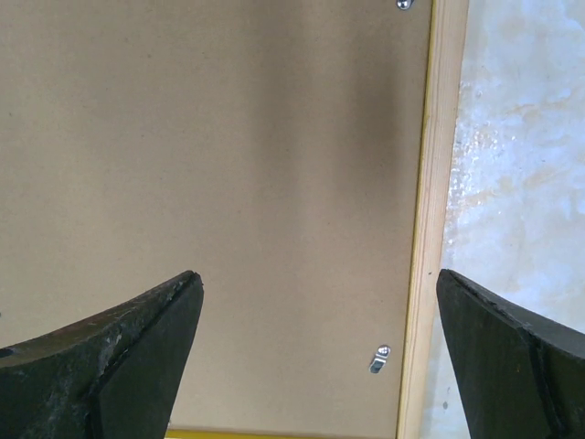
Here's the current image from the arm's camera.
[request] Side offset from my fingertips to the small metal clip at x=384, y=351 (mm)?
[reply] 42 millimetres to the right.
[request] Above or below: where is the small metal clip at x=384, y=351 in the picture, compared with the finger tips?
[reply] Below.
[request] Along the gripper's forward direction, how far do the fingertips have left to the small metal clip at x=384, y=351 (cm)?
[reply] 2.9 centimetres.
